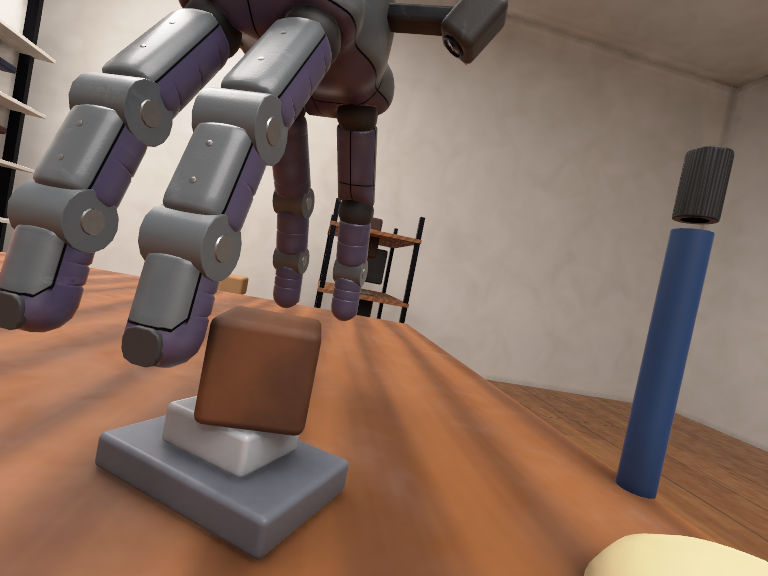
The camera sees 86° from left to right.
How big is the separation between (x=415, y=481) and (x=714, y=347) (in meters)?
5.226

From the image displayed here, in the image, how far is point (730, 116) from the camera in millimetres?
4455

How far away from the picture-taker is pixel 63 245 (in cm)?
11.8

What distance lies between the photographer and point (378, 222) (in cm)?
263.3

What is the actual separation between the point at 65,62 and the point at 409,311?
368.1 cm

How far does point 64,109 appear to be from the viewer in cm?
346.4

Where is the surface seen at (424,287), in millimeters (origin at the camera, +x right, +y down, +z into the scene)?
(402, -5, 4060)

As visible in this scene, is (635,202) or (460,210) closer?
(460,210)

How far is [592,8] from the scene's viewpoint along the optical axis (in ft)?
12.192

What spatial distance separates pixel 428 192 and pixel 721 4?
111.21 inches

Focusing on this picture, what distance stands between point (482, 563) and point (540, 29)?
16.428ft

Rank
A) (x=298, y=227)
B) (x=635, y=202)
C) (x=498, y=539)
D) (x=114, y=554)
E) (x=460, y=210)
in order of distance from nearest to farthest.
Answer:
(x=114, y=554) < (x=498, y=539) < (x=298, y=227) < (x=460, y=210) < (x=635, y=202)

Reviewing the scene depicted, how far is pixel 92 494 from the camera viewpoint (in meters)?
0.123

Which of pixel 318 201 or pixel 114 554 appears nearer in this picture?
pixel 114 554

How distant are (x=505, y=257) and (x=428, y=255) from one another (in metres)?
0.811

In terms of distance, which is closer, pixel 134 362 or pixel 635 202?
pixel 134 362

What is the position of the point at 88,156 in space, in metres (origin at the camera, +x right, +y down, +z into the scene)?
(-0.087, -0.039, 0.120)

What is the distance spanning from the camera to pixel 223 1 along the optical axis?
6.15 inches

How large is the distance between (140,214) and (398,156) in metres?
2.395

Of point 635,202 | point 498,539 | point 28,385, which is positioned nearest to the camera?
point 498,539

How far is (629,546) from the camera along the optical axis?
0.121 m

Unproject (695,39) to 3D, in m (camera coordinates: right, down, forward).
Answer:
(2.936, -2.342, 3.850)

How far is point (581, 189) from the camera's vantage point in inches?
167.67
